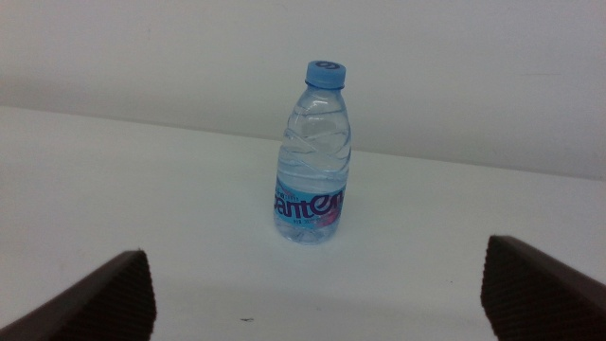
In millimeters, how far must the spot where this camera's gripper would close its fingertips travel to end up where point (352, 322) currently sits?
235

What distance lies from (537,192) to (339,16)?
1.160 ft

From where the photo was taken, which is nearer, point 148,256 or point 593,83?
point 148,256

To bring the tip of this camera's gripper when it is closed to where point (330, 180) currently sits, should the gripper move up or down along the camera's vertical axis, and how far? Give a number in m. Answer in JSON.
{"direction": "up", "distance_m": 0.026}

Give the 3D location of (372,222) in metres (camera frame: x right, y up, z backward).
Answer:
(0.082, -0.053, -0.459)

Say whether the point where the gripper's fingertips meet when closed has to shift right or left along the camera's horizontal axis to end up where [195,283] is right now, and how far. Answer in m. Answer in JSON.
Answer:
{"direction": "left", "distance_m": 0.089}

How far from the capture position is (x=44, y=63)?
60.8 cm

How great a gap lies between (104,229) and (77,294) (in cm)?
32.5

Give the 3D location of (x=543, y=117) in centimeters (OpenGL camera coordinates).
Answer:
(37.2, 8.2, -64.4)

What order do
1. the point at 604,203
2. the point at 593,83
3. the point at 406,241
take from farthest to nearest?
the point at 593,83
the point at 604,203
the point at 406,241

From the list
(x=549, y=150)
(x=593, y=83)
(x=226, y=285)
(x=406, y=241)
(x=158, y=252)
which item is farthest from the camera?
(x=549, y=150)

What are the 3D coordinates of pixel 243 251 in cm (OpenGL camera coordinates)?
(-4.8, -7.2, -39.1)

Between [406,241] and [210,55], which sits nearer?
[406,241]

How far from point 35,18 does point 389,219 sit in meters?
0.533

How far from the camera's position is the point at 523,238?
18.56 inches

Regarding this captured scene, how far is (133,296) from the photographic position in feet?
0.355

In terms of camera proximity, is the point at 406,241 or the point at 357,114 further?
the point at 357,114

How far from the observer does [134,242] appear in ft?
1.254

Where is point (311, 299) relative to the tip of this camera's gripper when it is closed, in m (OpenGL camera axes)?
(0.006, -0.072, -0.231)

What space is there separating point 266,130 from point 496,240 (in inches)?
22.20

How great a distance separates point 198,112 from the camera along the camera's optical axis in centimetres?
64.6

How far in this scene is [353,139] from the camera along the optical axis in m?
0.665

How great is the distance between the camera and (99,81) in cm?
62.3

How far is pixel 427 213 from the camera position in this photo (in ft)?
1.606

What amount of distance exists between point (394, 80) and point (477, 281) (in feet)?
1.054

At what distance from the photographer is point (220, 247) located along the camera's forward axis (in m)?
0.390

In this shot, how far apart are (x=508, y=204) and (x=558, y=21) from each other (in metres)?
0.257
